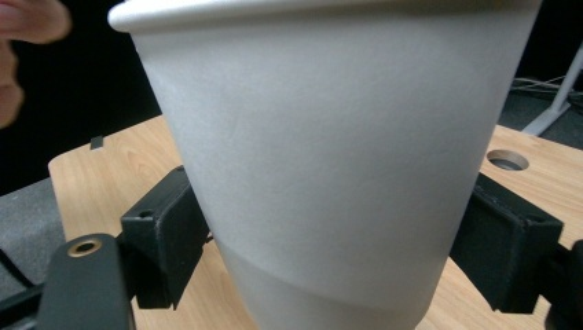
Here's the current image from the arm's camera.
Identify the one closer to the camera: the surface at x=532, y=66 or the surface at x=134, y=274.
the surface at x=134, y=274

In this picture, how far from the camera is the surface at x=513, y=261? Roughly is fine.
7 centimeters

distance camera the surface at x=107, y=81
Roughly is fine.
115 centimeters

